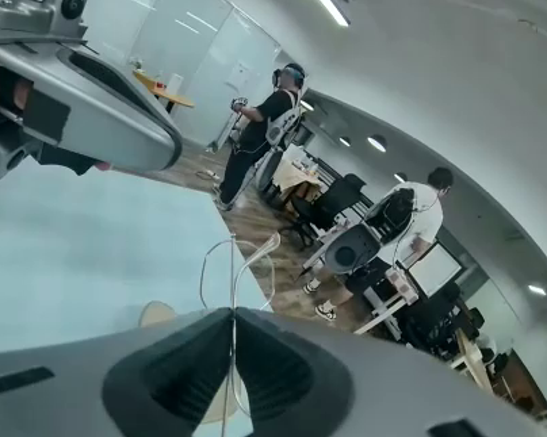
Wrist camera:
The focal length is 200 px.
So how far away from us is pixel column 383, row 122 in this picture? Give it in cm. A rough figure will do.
290
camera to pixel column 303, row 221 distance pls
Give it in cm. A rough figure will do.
287
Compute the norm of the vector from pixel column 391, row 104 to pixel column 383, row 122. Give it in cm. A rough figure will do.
31
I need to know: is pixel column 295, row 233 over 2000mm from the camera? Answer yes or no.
yes
